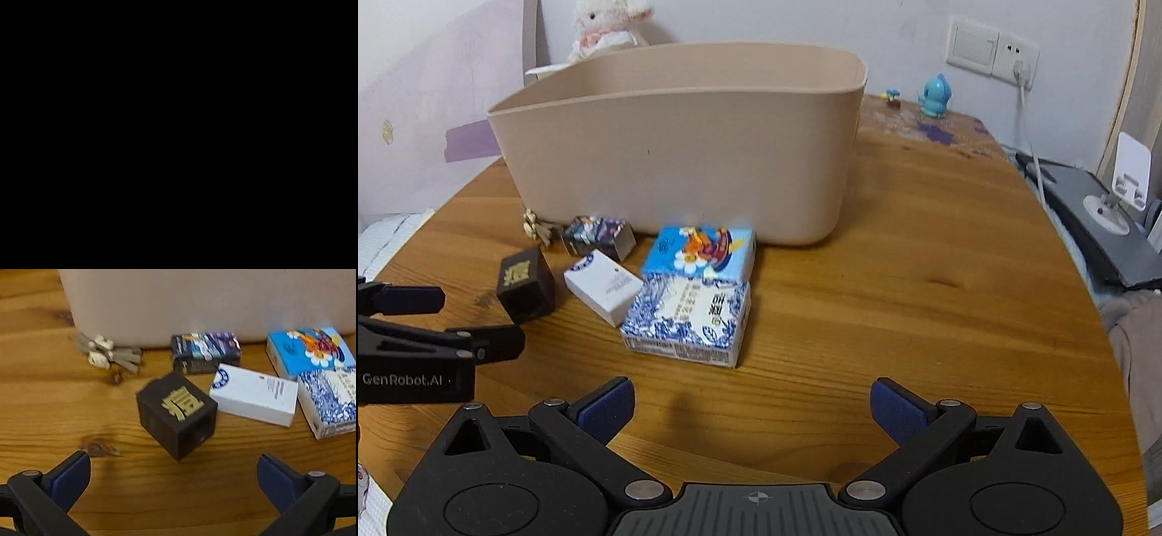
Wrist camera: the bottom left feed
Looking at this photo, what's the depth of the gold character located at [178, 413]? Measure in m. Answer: Approximately 0.180 metres.
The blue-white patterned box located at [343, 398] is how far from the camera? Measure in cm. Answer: Approximately 19.4 centimetres.
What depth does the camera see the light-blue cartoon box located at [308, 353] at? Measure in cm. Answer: Approximately 22.8 centimetres.
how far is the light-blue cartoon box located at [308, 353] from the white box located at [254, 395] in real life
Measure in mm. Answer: Approximately 62 millimetres.
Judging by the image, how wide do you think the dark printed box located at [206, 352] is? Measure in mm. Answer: Approximately 31 millimetres.
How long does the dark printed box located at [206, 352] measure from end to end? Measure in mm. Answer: Approximately 52 millimetres.
